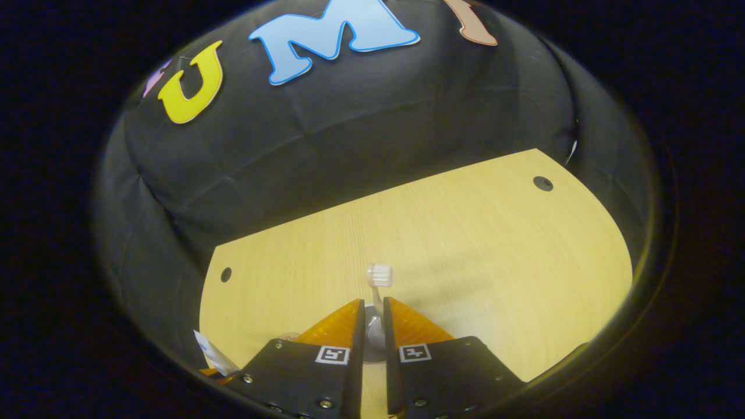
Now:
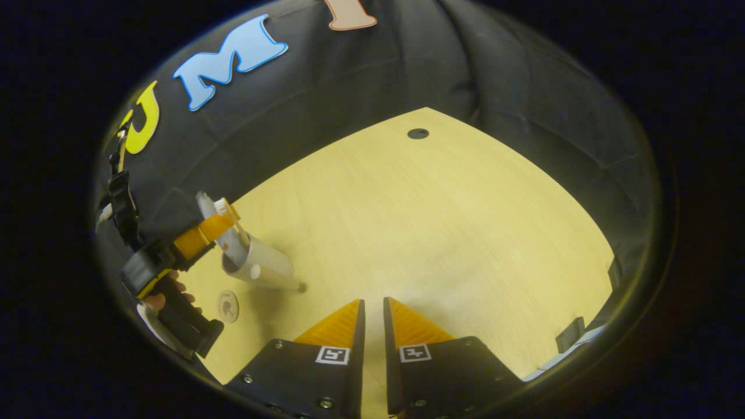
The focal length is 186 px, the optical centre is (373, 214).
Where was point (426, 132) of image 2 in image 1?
[550, 184]
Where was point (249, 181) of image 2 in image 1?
[332, 191]
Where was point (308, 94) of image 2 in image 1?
[433, 104]
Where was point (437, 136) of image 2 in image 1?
[561, 192]
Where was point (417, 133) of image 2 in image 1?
[542, 183]
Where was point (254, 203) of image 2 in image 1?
[348, 225]
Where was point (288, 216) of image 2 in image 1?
[414, 259]
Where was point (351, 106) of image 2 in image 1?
[471, 130]
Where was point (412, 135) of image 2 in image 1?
[538, 184]
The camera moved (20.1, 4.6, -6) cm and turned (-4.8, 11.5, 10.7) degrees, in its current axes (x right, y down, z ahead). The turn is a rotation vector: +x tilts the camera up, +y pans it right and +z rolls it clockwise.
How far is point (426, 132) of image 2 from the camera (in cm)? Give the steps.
In image 1: (550, 184)
Lens distortion: too large to triangulate
Estimated depth ≈ 42.6 cm
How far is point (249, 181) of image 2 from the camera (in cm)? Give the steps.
In image 1: (332, 191)
Lens distortion: too large to triangulate
Estimated depth ≈ 53.6 cm
